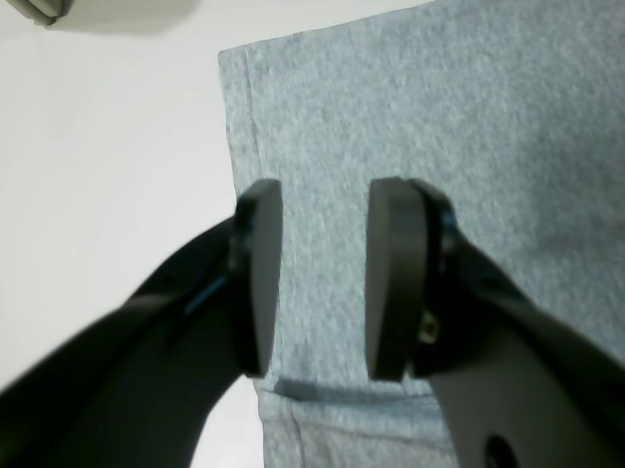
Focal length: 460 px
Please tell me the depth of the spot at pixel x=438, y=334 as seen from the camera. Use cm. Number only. 9.3
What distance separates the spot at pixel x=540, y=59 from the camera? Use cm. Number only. 26.6
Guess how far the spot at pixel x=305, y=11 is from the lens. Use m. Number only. 0.317
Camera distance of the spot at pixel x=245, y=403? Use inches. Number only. 10.5
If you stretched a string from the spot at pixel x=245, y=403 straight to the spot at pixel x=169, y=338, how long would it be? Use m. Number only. 0.209
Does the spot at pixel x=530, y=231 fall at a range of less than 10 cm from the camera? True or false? False
